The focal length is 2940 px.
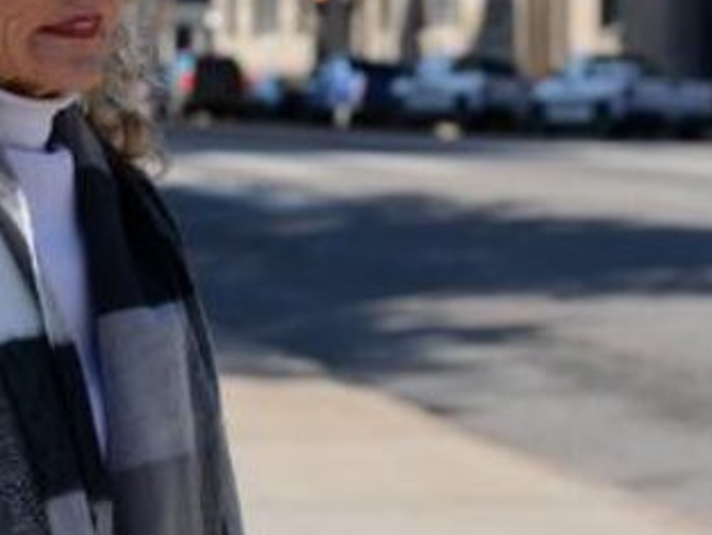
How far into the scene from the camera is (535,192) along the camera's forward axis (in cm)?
2775

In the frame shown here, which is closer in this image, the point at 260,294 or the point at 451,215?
the point at 260,294

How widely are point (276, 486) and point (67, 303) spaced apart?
7.83 metres

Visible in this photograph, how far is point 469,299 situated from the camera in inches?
717

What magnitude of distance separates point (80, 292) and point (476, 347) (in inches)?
515

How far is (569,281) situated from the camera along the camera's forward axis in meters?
19.0

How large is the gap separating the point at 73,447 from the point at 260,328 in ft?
47.3

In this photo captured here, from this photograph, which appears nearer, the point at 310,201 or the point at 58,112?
the point at 58,112

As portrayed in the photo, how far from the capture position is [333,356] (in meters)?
15.7

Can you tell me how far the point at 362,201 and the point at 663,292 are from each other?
8946 mm

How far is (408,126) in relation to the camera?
5909 cm

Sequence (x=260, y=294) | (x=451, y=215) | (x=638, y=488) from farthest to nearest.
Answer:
(x=451, y=215) > (x=260, y=294) > (x=638, y=488)

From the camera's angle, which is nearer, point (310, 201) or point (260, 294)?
point (260, 294)

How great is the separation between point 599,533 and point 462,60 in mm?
47008

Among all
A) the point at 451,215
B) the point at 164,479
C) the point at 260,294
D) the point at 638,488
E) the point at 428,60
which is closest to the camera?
the point at 164,479

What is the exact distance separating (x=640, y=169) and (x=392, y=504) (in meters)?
22.9

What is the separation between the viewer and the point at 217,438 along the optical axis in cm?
287

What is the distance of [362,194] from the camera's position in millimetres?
27991

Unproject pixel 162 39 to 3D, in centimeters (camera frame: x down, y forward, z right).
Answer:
(-25, 318, -21)

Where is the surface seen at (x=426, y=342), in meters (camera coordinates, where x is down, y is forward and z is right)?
(0.41, 16.09, 0.39)

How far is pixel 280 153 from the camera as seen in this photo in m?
38.5

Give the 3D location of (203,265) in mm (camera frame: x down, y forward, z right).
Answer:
(-16, 21297, -1104)

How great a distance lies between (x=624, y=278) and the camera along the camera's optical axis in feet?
62.6
